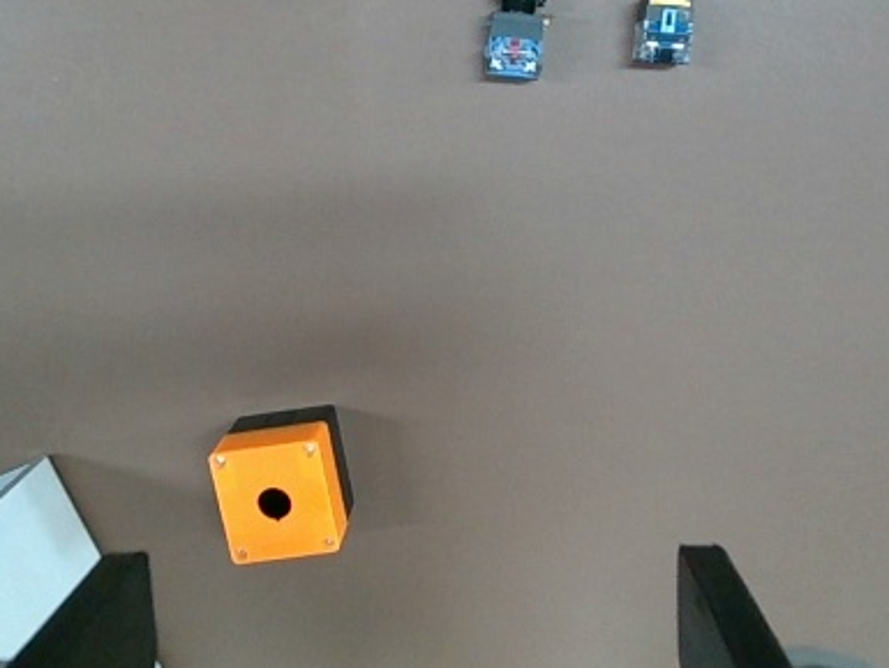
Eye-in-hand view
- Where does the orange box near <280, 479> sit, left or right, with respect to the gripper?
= left
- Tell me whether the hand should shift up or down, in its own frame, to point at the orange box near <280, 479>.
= down
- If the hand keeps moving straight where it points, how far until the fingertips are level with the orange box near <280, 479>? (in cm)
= 39
